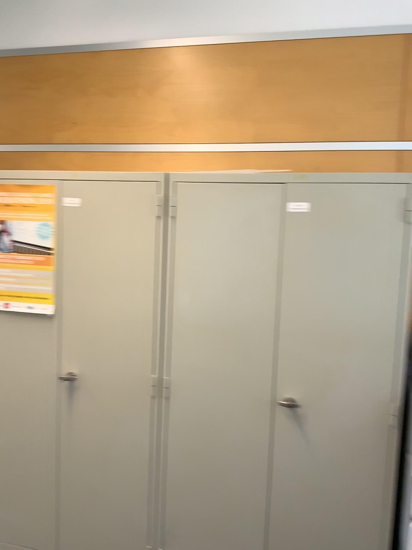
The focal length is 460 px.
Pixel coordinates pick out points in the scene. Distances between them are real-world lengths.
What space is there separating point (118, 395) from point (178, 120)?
56.9 inches

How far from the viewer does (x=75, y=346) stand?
212 cm

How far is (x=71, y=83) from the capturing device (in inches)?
101

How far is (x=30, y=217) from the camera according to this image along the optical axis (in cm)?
211

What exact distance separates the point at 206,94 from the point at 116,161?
24.1 inches

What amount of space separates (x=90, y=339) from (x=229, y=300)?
68 cm

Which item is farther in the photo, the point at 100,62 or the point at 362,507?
the point at 100,62

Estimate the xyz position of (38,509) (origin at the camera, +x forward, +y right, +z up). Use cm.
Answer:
(221, -81, -116)

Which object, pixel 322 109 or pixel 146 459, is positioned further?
pixel 322 109

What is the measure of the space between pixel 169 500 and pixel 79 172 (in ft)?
5.06

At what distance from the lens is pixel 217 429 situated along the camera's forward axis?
6.53 feet

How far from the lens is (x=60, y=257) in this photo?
6.88 feet

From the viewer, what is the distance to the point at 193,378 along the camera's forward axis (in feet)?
6.55

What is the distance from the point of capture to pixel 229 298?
1.94 metres

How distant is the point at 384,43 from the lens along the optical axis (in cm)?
220

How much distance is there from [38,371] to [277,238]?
4.19 ft

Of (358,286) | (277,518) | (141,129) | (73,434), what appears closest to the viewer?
(358,286)

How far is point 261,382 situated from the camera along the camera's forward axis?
76.1 inches

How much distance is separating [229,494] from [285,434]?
0.38 meters

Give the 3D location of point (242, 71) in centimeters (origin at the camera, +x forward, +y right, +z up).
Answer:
(236, 19, 102)

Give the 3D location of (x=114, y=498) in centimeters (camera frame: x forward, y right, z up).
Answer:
(212, -42, -107)

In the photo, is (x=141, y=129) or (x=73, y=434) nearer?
(x=73, y=434)

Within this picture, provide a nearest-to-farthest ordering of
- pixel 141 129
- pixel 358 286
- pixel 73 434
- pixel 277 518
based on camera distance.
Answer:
pixel 358 286 < pixel 277 518 < pixel 73 434 < pixel 141 129
